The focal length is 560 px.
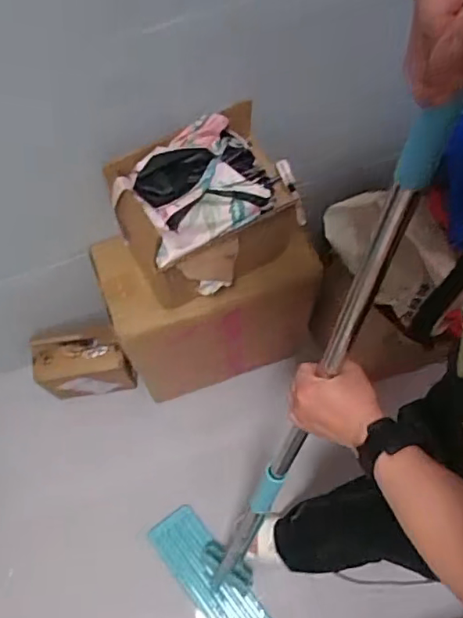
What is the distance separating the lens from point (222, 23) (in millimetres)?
670

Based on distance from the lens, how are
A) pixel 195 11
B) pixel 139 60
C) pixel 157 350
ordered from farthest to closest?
pixel 157 350 → pixel 139 60 → pixel 195 11

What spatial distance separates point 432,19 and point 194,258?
472 millimetres

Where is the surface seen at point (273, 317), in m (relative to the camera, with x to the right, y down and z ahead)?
(0.077, 0.017, 1.036)

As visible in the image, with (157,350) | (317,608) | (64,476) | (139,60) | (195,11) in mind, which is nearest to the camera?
(195,11)

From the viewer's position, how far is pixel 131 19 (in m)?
0.605

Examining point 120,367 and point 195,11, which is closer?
point 195,11

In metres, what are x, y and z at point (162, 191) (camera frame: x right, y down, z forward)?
(-0.090, -0.149, 0.746)

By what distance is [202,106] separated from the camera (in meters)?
0.815

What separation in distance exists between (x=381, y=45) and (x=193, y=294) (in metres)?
0.422

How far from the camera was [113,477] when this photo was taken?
6.604ft

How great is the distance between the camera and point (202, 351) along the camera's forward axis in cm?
104.8

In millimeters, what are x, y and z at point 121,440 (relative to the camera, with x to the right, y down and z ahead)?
(-397, 476, 1969)

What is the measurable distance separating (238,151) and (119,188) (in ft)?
0.545

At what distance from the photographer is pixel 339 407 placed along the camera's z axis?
1.704 feet

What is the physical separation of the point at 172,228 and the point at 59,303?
409mm

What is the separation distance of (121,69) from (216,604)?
97.2cm

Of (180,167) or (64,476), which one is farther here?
(64,476)

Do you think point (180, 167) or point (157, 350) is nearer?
point (180, 167)

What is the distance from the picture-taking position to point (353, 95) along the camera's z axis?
852 millimetres

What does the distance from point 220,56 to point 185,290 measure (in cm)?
31.5

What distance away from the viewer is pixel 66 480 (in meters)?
1.939

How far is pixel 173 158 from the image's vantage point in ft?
2.453
